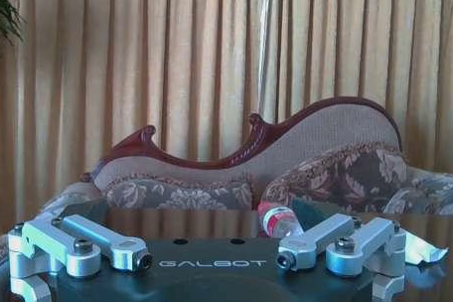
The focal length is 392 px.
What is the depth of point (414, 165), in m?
2.664
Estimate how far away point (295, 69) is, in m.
2.651
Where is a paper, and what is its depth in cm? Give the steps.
Pixel: (423, 249)
Endpoints: (417, 264), (427, 241)
Span in pixels = sqrt((427 - 417)^2 + (264 - 241)^2) = 25 px
True span ≈ 4.0 cm
Depth = focal length * true span / span in pixels = 392 * 4.0 / 25 = 62.7 cm
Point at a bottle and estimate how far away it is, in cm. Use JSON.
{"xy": [280, 220], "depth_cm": 67.6}
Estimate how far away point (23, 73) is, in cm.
253.3
